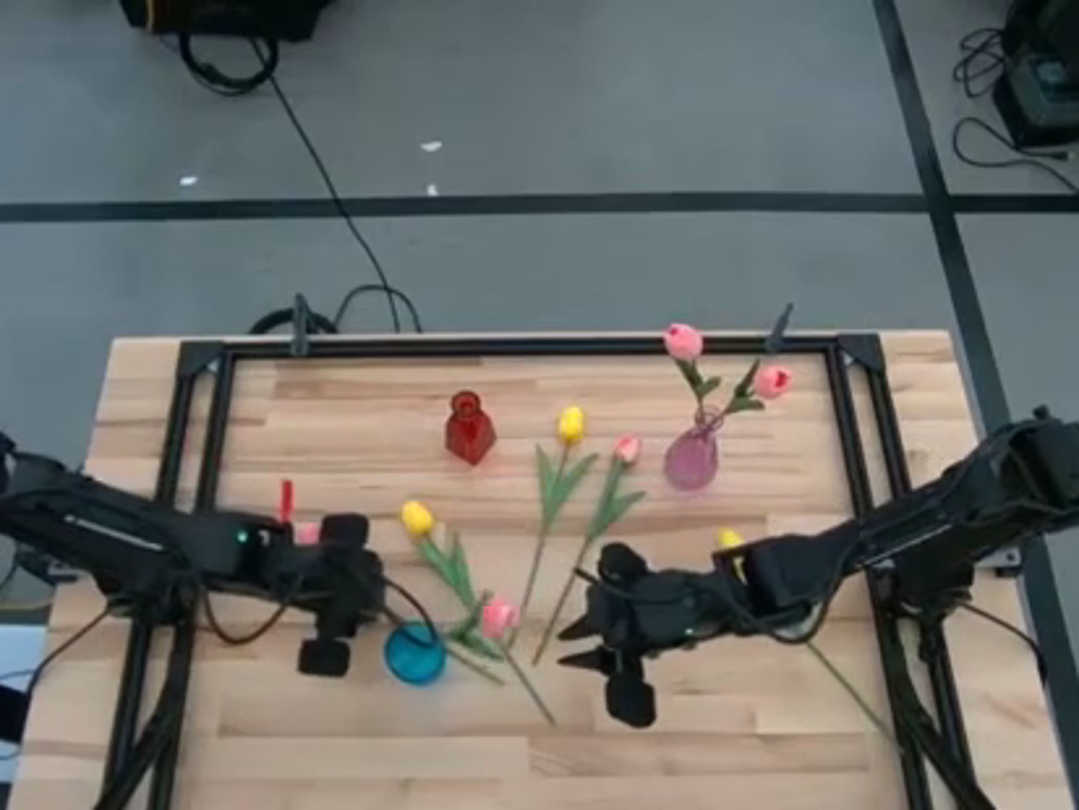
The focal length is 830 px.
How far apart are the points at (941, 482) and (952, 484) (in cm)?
0.8
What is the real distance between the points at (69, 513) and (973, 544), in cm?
83.8
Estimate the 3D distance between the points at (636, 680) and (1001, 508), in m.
0.355
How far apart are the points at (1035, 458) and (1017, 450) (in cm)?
1.9
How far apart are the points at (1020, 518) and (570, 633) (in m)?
0.442
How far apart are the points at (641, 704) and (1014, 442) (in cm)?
40.7
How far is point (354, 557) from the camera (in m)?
0.852
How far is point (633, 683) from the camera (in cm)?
80.4
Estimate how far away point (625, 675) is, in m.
0.806
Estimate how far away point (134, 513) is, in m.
0.756
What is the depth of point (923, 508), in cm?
69.1
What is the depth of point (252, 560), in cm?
82.7
